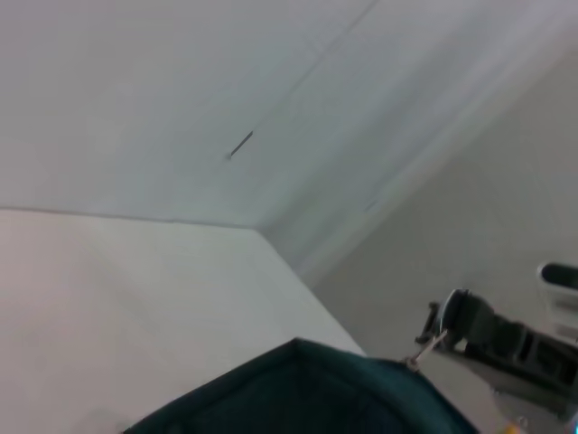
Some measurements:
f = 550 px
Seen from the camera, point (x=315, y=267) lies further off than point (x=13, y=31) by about 115.9 centimetres.
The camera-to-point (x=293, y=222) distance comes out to 99.1 centimetres.
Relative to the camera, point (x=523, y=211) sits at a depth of 152.4 centimetres.
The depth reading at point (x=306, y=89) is 60.3 centimetres.
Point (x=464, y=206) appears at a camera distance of 156.7 centimetres.
